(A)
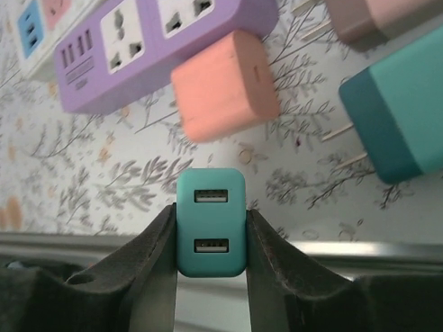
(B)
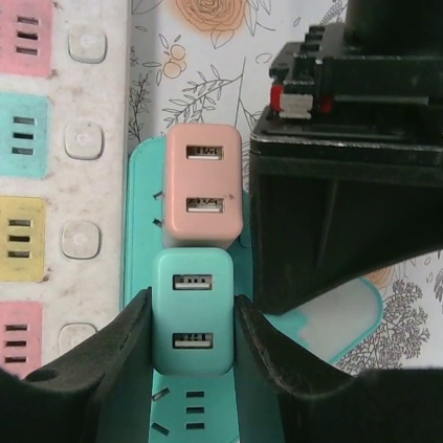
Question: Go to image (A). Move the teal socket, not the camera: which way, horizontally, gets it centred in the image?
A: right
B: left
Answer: B

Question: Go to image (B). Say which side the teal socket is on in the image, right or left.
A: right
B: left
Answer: B

